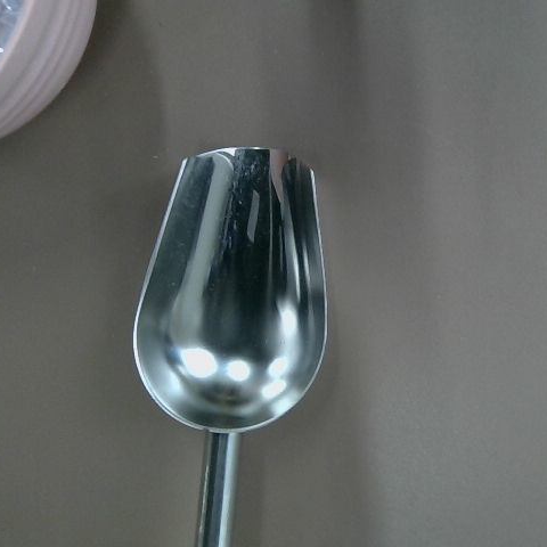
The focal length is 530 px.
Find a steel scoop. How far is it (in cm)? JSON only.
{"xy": [230, 327], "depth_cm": 27.4}
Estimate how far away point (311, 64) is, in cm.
28.6
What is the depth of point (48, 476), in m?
0.32
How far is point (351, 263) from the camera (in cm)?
29.3
